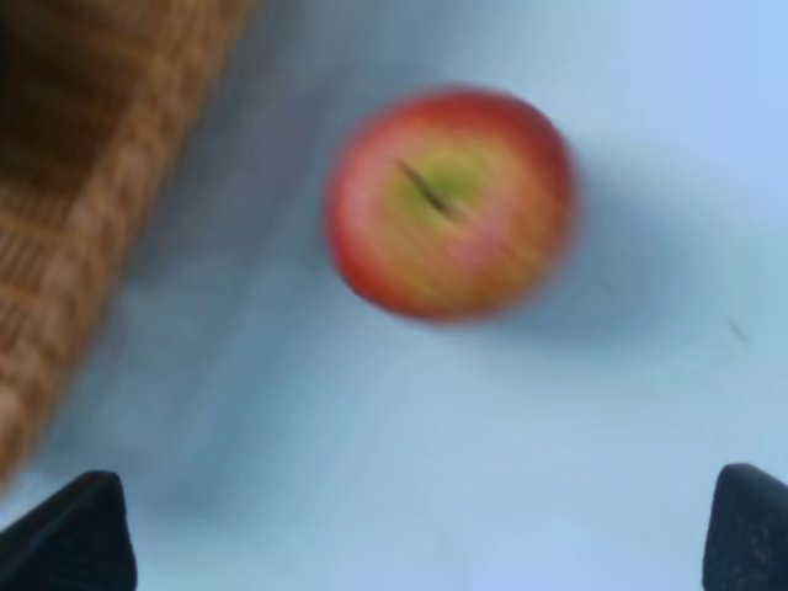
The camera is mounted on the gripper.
> Does pointing the jaws straight at the red apple at column 450, row 203 require an upward or a downward shift in the gripper camera image?
Up
> Give the depth of the red apple at column 450, row 203 relative to the camera. Report lengths in meters.
0.225m
